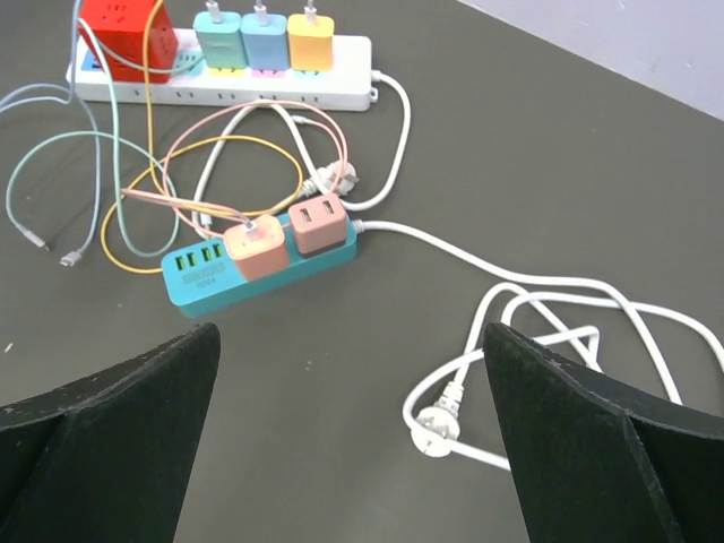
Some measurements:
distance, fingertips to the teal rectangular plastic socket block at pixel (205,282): 9.3 inches
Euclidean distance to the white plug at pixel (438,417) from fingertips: 8.0 inches
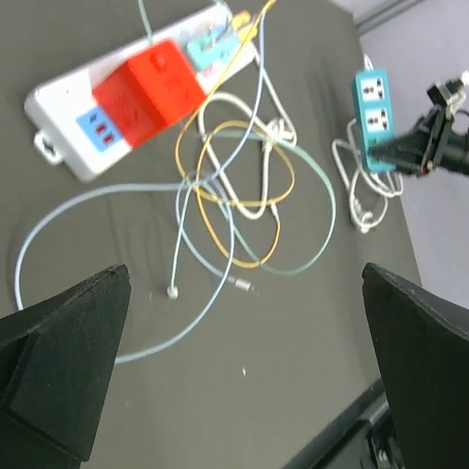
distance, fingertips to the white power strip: 9.6 inches
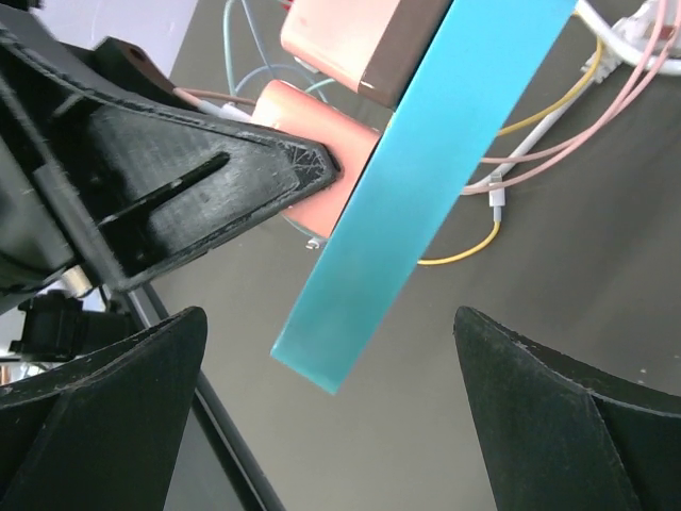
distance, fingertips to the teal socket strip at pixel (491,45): 3.9 inches
